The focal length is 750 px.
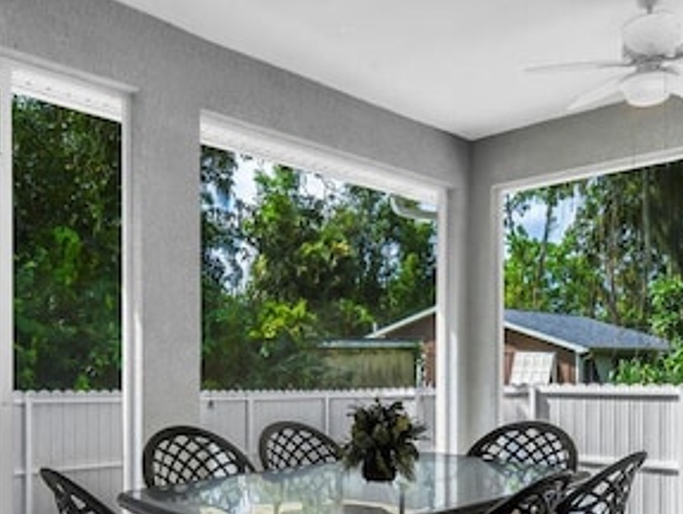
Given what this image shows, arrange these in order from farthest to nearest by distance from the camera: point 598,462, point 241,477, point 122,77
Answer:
point 598,462
point 122,77
point 241,477

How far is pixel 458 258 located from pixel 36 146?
11.2 ft

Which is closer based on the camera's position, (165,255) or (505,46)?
(165,255)

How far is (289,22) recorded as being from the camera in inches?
163

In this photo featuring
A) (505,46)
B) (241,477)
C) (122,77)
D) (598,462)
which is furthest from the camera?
(598,462)

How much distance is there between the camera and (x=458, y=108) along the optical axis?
221 inches

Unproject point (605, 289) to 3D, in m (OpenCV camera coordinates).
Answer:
(1.94, 0.27, 5.83)

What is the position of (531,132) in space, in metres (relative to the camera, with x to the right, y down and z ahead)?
(1.41, -0.91, 6.04)

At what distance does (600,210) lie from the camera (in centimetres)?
594

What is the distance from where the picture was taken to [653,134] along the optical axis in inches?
213

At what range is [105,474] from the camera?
4492 mm

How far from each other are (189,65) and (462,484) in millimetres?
2688

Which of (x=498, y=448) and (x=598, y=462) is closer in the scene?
(x=498, y=448)

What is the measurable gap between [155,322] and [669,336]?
3.62m

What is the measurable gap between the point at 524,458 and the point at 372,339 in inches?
106

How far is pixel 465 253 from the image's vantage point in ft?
20.5

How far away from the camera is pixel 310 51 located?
178 inches

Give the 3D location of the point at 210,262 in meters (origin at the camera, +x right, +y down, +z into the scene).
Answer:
(-0.95, 0.06, 5.27)

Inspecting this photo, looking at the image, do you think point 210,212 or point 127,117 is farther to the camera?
point 210,212

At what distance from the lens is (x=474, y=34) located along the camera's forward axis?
14.5 ft

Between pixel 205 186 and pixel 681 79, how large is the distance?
287 cm

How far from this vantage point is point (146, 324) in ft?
12.3

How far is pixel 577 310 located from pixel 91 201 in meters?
3.68
